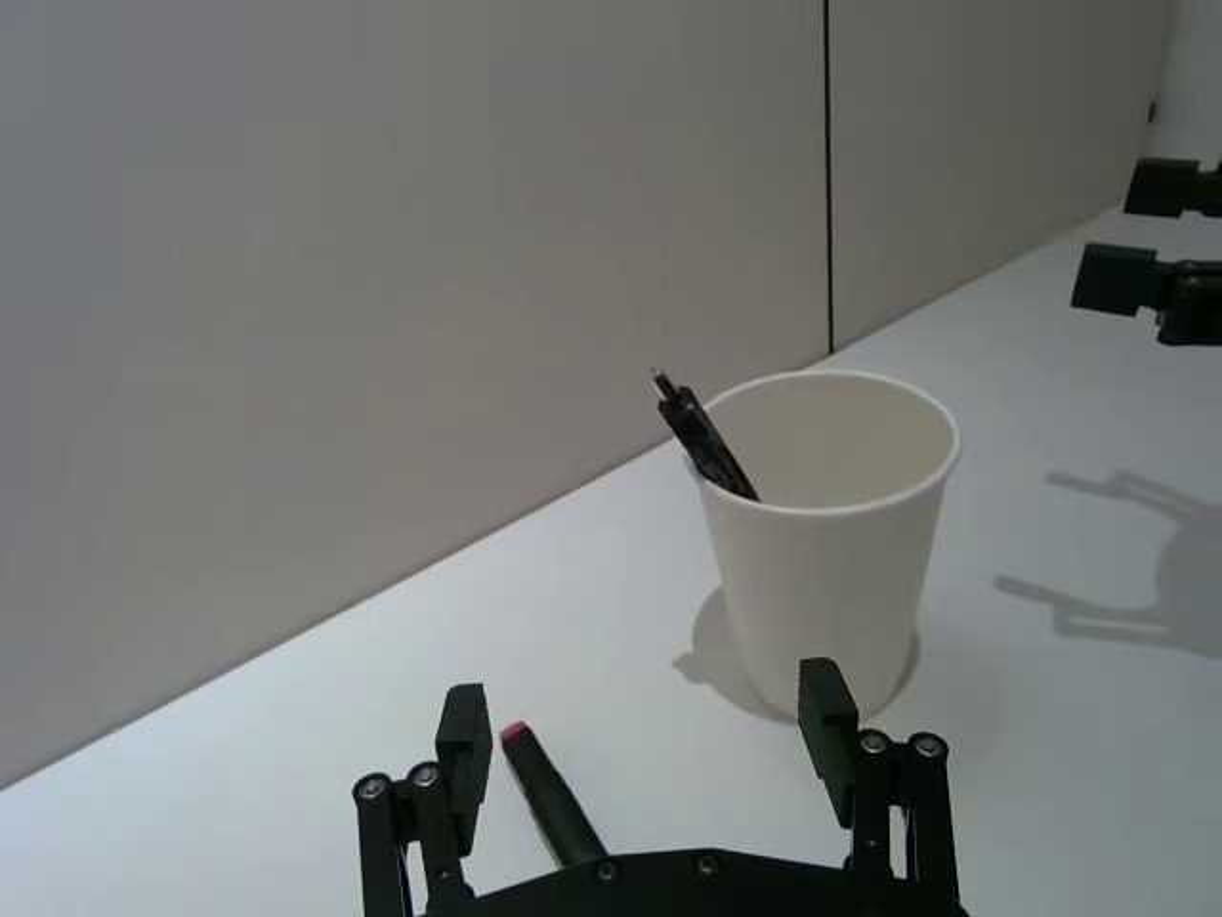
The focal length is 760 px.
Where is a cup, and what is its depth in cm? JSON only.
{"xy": [846, 453], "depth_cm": 28.8}
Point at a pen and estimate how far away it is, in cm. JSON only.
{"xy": [680, 409], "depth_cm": 22.5}
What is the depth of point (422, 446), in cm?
38.5
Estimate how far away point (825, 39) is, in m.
0.44
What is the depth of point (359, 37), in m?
0.30
